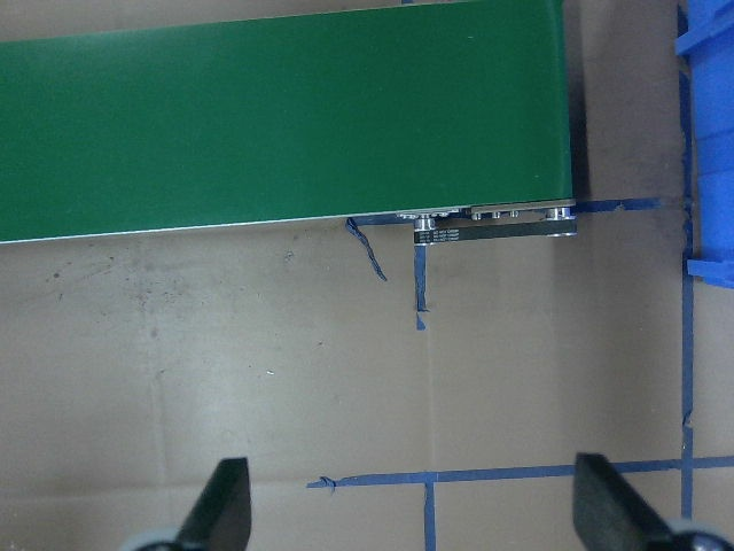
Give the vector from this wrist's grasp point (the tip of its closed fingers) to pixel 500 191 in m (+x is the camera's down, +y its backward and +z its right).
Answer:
(-0.121, -0.242, 0.087)

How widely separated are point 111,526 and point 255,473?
14.7 centimetres

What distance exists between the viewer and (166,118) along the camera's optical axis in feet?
1.328

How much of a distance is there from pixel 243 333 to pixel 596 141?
35.8cm

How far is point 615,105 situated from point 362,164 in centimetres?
23.8

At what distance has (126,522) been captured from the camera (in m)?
0.502

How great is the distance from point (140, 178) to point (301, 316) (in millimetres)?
176

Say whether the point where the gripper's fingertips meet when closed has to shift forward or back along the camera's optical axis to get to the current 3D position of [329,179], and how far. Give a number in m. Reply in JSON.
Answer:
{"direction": "forward", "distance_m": 0.245}

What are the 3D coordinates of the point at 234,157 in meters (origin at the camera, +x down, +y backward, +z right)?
(-0.089, -0.405, -0.102)

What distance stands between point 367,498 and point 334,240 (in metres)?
0.242

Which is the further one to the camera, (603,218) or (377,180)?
(603,218)

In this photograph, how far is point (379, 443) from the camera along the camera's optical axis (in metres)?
0.493

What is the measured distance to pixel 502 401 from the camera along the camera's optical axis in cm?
48.8

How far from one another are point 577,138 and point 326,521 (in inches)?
16.41

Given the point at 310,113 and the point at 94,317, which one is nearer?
the point at 310,113

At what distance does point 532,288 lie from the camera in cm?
48.0

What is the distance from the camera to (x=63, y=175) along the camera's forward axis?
40.8 cm

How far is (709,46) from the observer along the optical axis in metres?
0.428

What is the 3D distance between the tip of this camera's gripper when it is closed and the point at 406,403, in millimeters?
335

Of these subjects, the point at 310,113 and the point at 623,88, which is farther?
the point at 623,88

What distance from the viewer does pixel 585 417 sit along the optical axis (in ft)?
1.602

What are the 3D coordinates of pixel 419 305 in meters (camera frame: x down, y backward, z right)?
(0.027, -0.482, 0.045)

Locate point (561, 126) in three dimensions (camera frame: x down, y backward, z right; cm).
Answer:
(-11.2, -40.0, 14.4)

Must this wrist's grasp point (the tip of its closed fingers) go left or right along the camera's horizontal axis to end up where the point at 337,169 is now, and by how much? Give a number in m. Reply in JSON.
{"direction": "left", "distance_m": 0.036}

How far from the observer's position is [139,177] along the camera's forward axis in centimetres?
40.7
